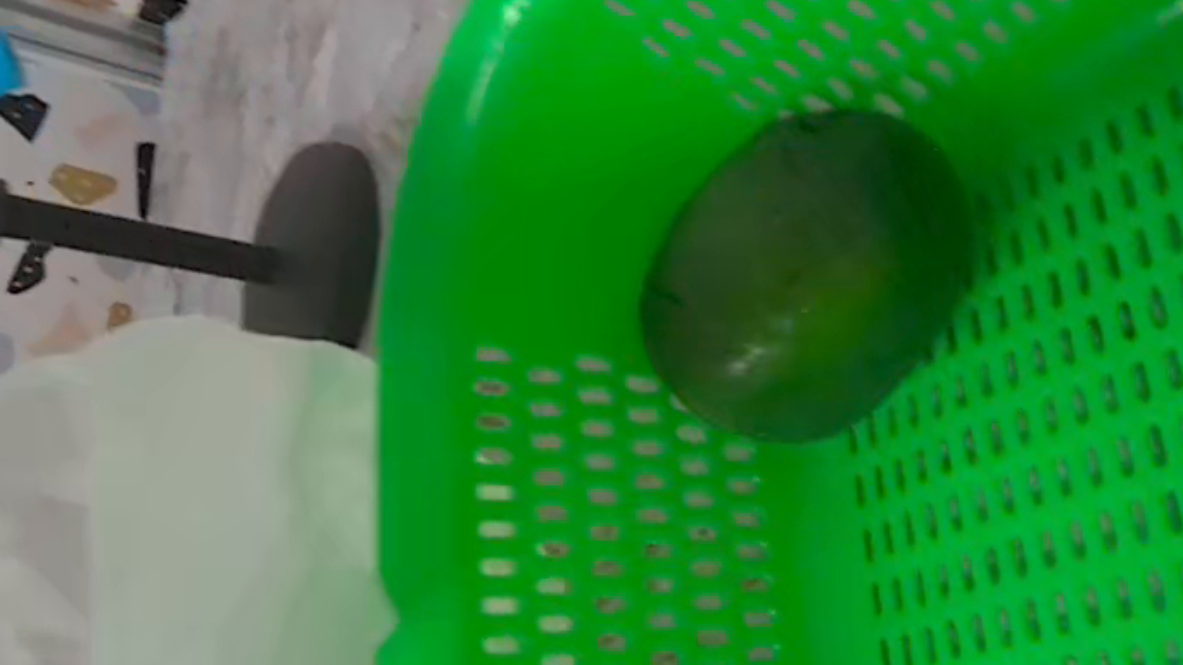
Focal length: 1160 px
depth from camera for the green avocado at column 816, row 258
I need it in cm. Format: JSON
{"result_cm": 22.5}

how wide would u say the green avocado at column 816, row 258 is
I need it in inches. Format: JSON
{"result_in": 2.8}

